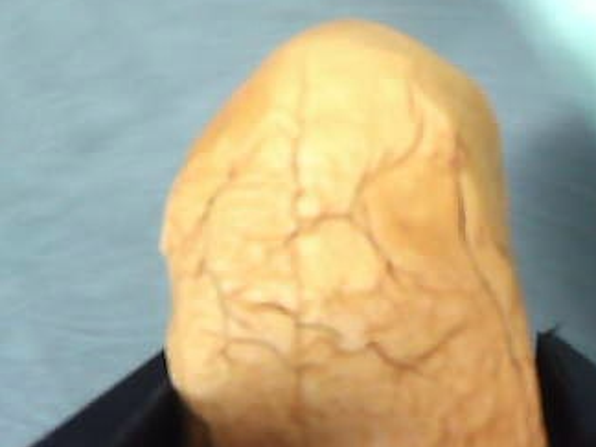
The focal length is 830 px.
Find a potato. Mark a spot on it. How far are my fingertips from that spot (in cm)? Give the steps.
Where the fingertips would meet: at (371, 363), depth ≈ 12.3 cm
Potato: at (352, 352), depth ≈ 10.0 cm
Forward = object depth - fingertip depth = 10.0 - 12.3 = -2.3 cm
Right of the fingertips ≈ -0.2 cm
Down from the fingertips ≈ -0.7 cm
Straight-line distance = √(forward² + right² + down²) = √((-2.3)² + (-0.2)² + (-0.7)²) = 2.4 cm
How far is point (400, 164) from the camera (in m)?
0.11
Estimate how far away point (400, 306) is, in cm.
10.2
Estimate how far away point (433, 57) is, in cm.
12.1
